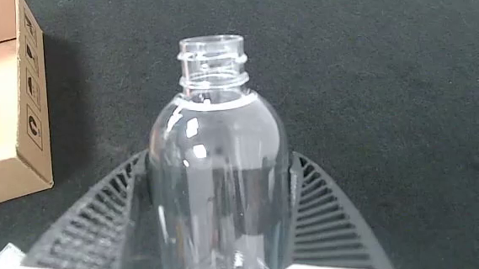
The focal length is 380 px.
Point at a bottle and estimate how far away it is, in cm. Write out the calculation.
Position in the image: (218, 157)
Edge pixels: (151, 170), (287, 170)
Apparent size = 287 − 151 = 136 px
True size ≈ 4.0 cm
Depth = focal length × true size / apparent size = 380 × 4.0 / 136 = 11.2 cm
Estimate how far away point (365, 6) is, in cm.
30.3
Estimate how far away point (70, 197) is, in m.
0.239
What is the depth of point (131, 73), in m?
0.286
